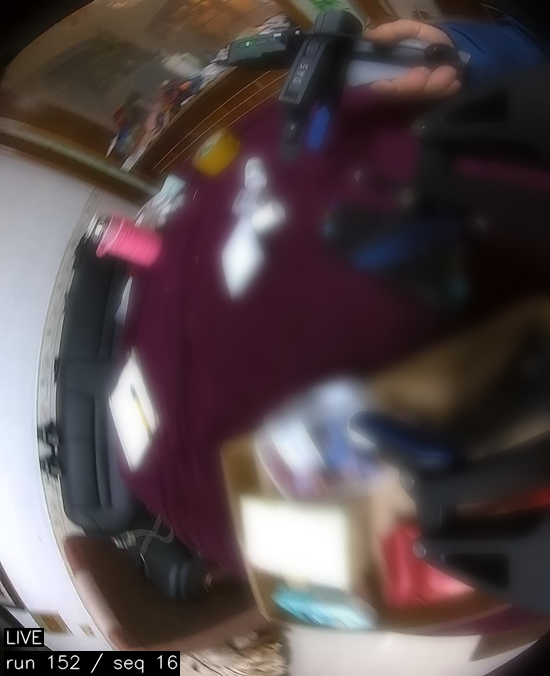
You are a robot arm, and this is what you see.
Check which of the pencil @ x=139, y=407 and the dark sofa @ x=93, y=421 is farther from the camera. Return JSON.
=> {"result": "dark sofa"}
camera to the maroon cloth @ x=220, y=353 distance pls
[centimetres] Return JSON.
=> {"result_cm": 32.4}
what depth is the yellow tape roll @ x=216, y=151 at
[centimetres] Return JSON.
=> {"result_cm": 42.4}
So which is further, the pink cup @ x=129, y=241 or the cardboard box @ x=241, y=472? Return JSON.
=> {"result": "pink cup"}
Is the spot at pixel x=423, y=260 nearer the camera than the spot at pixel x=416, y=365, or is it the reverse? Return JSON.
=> {"result": "spot at pixel x=416, y=365"}
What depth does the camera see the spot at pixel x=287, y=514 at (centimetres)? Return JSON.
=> {"result_cm": 16.6}
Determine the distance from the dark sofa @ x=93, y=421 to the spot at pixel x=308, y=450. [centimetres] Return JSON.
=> {"result_cm": 138.0}
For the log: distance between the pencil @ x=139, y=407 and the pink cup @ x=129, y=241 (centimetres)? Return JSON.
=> {"result_cm": 35.4}
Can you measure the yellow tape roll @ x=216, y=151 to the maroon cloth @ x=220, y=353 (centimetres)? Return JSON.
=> {"result_cm": 42.5}
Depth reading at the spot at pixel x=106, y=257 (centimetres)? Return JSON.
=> {"result_cm": 126.8}
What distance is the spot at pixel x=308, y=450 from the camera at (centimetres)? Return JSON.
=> {"result_cm": 16.8}
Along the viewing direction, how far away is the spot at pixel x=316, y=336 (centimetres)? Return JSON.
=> {"result_cm": 24.7}
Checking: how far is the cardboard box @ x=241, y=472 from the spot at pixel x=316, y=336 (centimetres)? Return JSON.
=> {"result_cm": 15.6}
